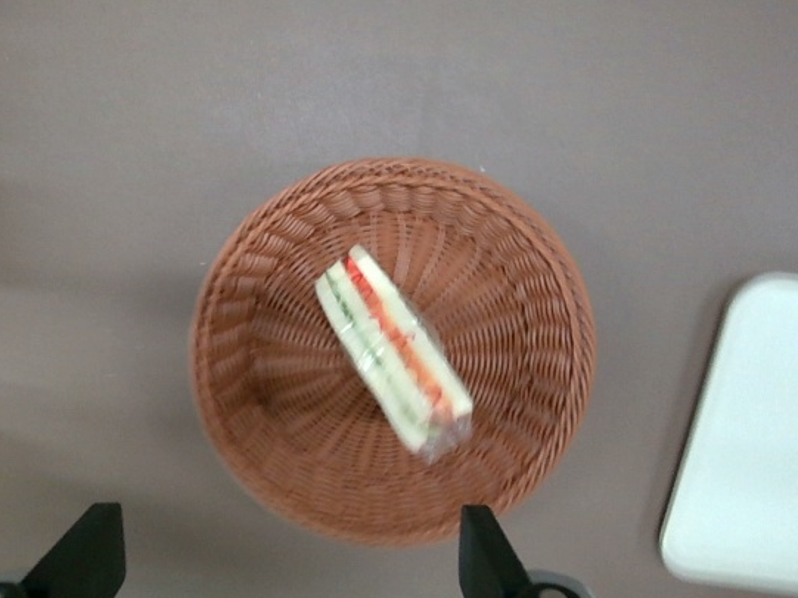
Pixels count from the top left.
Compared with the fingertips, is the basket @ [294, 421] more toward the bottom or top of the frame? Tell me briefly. The basket @ [294, 421] is nearer the top of the frame than the fingertips.
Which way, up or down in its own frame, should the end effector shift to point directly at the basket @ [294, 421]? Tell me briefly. You'd move down.
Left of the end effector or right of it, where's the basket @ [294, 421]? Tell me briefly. From what I can see, left.
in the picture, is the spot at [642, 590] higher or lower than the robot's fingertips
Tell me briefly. In the picture, the spot at [642, 590] appears lower than the robot's fingertips.
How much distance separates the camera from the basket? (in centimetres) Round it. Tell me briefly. Depth: 47 centimeters.
